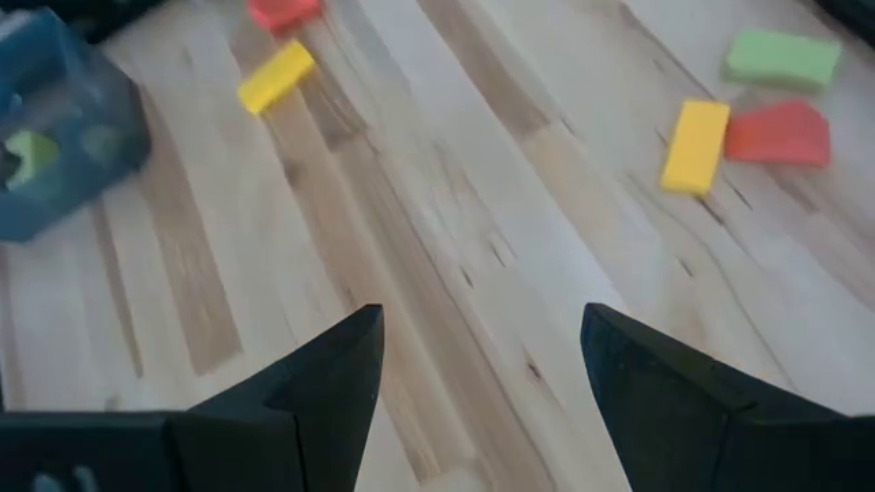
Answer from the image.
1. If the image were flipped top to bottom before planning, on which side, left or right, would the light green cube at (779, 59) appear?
right
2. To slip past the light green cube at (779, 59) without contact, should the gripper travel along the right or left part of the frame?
left
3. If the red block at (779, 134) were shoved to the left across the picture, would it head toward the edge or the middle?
the middle
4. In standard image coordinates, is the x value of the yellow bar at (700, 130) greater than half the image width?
yes
